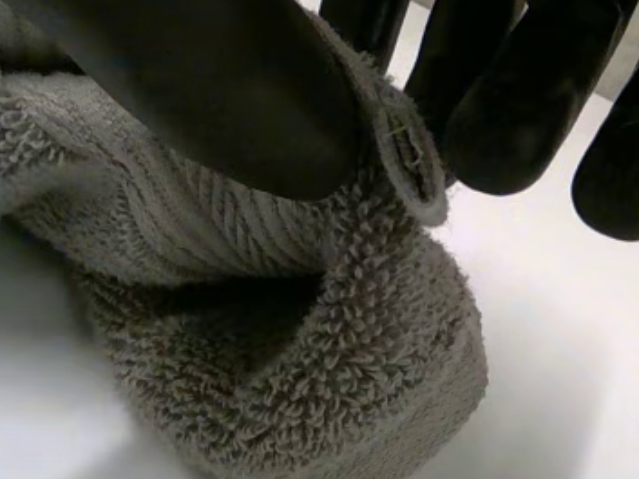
- more remote of the surface at (x=598, y=187) and the surface at (x=542, y=308): The surface at (x=542, y=308)
- distance from camera to the surface at (x=583, y=4): 11.5 cm
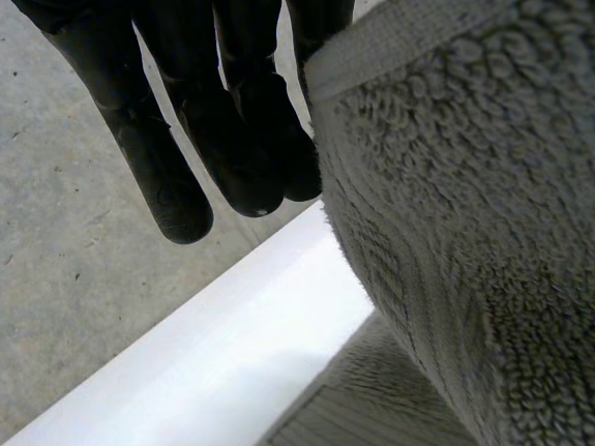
- more remote of the surface at (x=269, y=297) and the surface at (x=54, y=243): The surface at (x=54, y=243)
- distance from camera to the surface at (x=52, y=344): 43.6 cm
